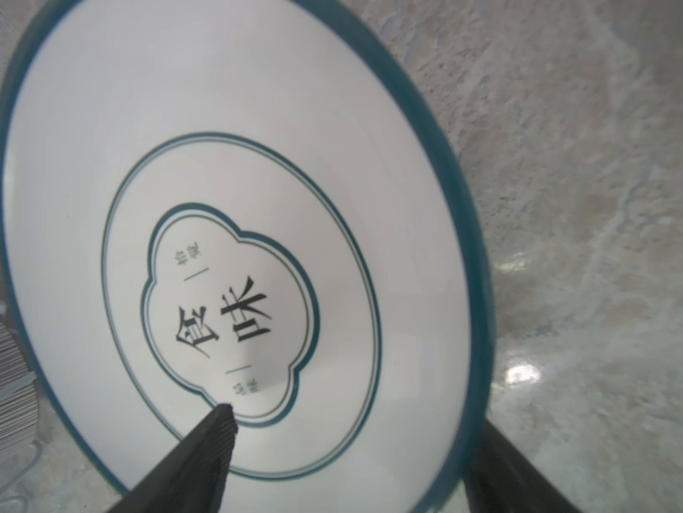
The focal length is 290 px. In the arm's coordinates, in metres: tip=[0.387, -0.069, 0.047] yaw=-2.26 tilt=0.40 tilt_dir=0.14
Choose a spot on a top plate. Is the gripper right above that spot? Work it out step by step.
Top plate: at (222, 200)
Going straight down, the gripper lands at: (346, 408)
Gap right in the picture ≈ -0.044 m
Gap up in the picture ≈ 0.066 m
Picture right, in the arm's axes = (cos(yaw), sin(yaw)) = (cos(-2.26), sin(-2.26)) = (-0.636, -0.772)
Picture up, in the arm's axes = (-sin(yaw), cos(yaw)) = (0.772, -0.636)
Move = gap right * picture right + gap up * picture up = -0.044 * (-0.636, -0.772) + 0.066 * (0.772, -0.636) = (0.079, -0.008) m
New position = tip + move = (0.387, -0.069) + (0.079, -0.008) = (0.466, -0.077) m
Length of the move = sqrt(0.079^2 + (-0.008)^2) = 0.079 m
Lined up (within 0.02 m)? 0.079 >= 0.02, so no
